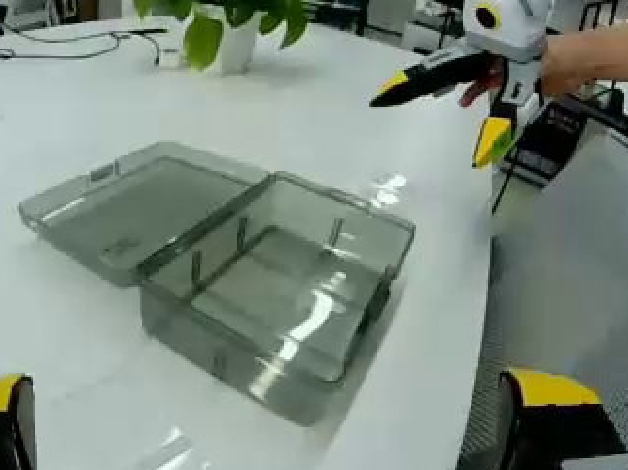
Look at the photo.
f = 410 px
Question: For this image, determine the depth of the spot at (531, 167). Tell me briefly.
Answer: It's roughly 258.3 cm from the lens.

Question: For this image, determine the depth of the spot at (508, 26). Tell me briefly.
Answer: It's roughly 30.0 cm from the lens.

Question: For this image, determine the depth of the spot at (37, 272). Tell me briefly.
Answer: It's roughly 22.3 cm from the lens.

